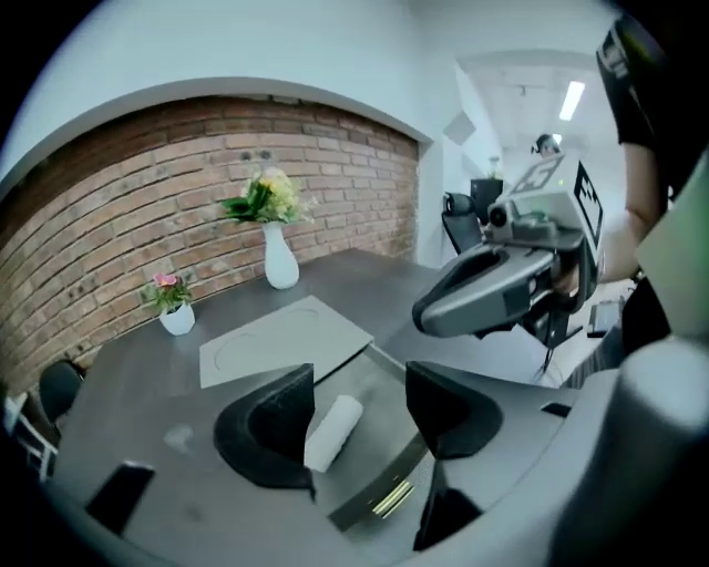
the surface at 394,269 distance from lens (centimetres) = 58.5
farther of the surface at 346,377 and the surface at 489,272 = surface at 346,377
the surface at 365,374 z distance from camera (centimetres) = 22.7
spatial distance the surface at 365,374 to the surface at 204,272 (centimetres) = 60.1
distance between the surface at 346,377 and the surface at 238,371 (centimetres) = 15.1
